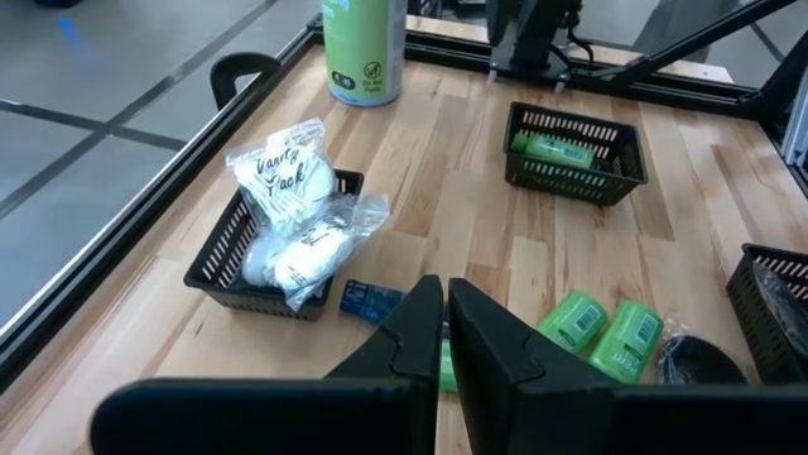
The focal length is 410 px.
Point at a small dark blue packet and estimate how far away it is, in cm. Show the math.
Pixel: (369, 302)
Opposite edges: (367, 321), (375, 285)
Span in pixels = sqrt((375 - 367)^2 + (321 - 285)^2) = 37 px
True span: about 3.1 cm
Distance from the camera = focal length * true span / span in pixels = 410 * 3.1 / 37 = 34.4 cm
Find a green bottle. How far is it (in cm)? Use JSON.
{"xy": [624, 349], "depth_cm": 33.2}
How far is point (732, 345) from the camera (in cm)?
36.8
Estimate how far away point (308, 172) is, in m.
0.369
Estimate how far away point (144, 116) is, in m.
2.020
